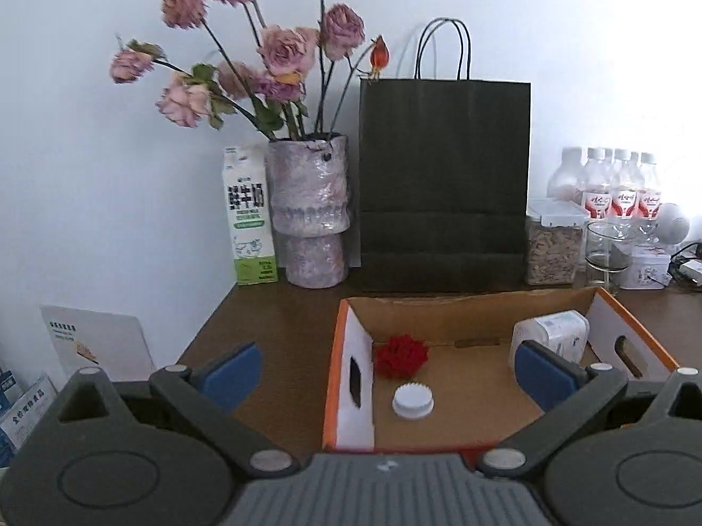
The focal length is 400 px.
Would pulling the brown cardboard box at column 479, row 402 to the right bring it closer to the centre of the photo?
no

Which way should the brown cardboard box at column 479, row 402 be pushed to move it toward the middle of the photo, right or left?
left

